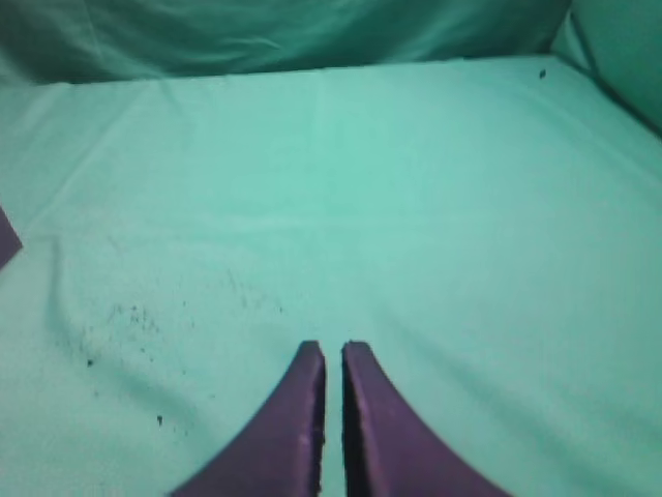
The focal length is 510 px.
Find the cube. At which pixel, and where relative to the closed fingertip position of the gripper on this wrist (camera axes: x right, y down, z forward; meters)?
(6,238), offset (-0.243, -0.019, 0.262)

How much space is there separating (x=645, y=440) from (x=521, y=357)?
6.5 centimetres

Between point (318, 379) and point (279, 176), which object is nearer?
point (318, 379)

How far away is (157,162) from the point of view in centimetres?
49.6

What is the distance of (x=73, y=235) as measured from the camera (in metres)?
0.406

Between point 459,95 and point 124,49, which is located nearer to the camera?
point 459,95

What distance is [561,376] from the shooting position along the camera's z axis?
264 mm

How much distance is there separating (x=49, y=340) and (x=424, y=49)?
21.00 inches

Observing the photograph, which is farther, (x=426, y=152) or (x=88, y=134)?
(x=88, y=134)

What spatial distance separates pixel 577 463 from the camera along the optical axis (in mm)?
226

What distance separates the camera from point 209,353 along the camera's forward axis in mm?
296

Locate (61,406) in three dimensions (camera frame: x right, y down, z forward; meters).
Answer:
(-0.146, 0.095, 0.275)

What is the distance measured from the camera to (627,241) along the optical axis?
1.132 feet

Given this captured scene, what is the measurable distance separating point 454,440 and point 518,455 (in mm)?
28

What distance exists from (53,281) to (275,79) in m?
0.388

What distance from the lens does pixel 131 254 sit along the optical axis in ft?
1.246

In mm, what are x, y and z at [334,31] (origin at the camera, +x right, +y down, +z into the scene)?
(1, -248, 639)

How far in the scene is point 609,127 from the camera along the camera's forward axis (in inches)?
18.80
